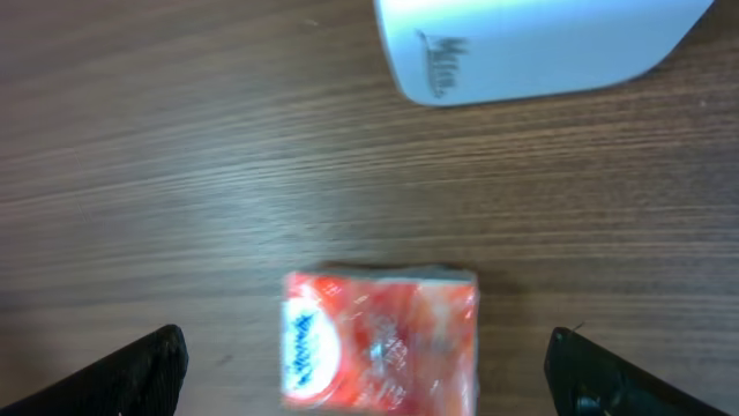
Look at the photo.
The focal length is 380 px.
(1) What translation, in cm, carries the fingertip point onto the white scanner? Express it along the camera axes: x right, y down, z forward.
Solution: (3.6, -8.4, 2.3)
